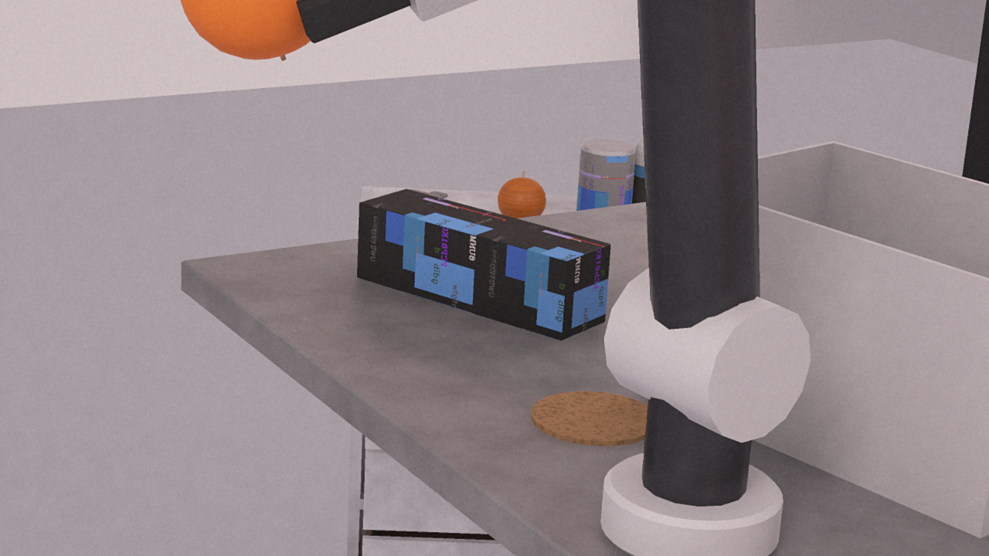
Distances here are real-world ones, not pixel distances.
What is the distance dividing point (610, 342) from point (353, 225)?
362.1cm

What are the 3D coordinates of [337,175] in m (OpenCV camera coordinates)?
(-0.437, -0.285, 5.171)

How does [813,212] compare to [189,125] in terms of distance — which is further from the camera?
[189,125]

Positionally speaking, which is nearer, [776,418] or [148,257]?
[776,418]

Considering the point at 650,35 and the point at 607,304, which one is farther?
the point at 607,304

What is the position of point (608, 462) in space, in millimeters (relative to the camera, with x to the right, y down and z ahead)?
(79, 127, 1284)

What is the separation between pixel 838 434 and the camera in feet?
4.18

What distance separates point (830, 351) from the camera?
1266mm

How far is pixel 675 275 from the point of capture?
3.594 ft

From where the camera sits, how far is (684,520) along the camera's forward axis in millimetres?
1125

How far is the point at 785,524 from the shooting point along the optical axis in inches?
47.43

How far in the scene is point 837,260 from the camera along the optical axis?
1248mm

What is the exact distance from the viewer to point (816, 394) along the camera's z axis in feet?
4.21

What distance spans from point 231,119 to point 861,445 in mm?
4614

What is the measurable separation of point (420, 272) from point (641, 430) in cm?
32.3

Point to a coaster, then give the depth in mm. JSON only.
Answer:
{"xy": [591, 418], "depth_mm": 1346}

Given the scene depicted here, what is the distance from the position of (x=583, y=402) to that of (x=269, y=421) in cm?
221.6

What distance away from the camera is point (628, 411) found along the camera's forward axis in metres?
1.36
